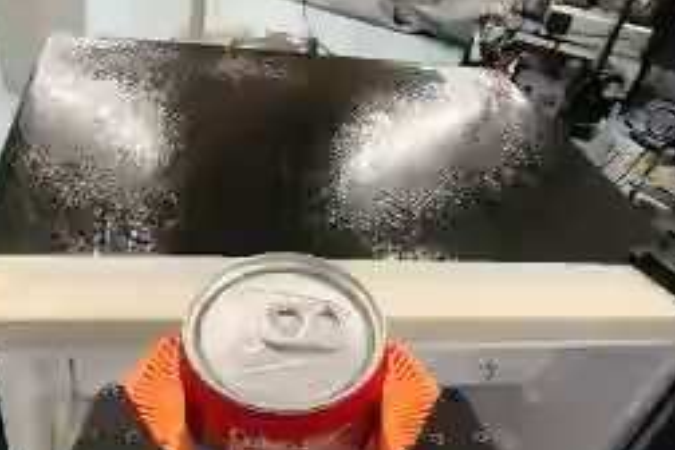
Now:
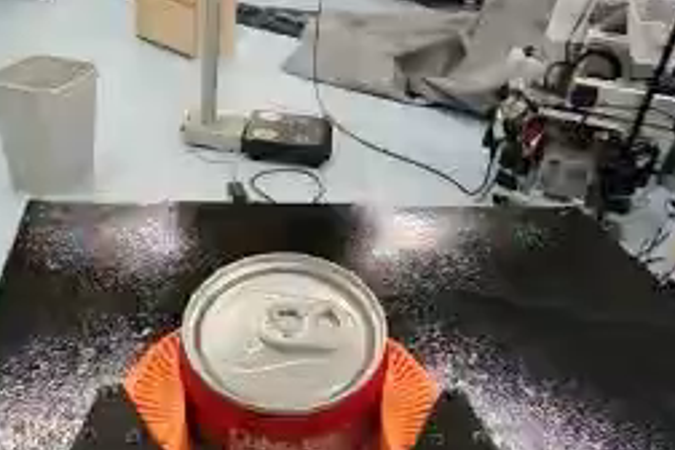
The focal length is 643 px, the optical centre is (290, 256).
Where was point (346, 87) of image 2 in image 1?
[334, 10]
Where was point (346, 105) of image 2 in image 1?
[332, 28]
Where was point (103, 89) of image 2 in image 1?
[92, 0]
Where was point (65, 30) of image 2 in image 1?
out of view
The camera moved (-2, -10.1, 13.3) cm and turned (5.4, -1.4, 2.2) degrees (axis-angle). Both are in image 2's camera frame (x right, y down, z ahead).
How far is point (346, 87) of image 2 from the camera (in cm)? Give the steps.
Same point in image 1: (334, 10)
Lens distortion: small
Corrected for the turn = (334, 10) rotated by (-5.4, 1.4, -2.2) degrees = (340, 75)
Disparity in y = 75 - 87 = -12 px
Pixels from centre = 75 - 256 = -181 px
Depth = (focal length * move down - pixels from centre * move ahead) / disparity = (643 * (-10.1) - (-181) * 13.3) / (-12) = (-6494.3 - (-2407.3)) / (-12) = -4087 / (-12) = 340.6 cm
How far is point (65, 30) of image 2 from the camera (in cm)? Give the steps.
Same point in image 1: out of view, so can't triangulate
Estimated depth ≈ 385.7 cm
